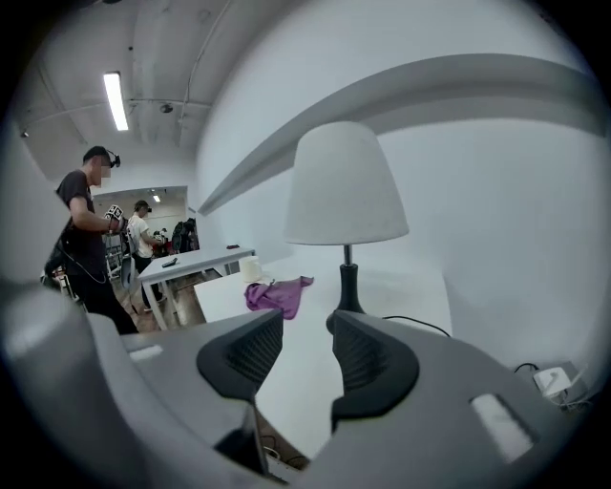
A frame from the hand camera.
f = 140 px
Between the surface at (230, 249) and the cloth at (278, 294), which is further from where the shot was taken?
surface at (230, 249)
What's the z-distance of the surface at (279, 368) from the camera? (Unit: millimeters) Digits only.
177
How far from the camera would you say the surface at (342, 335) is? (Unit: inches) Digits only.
3.7
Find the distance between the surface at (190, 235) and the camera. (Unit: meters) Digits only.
3.032
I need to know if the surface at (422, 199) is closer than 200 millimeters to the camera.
Nope.
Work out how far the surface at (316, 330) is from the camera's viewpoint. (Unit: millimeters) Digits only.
259
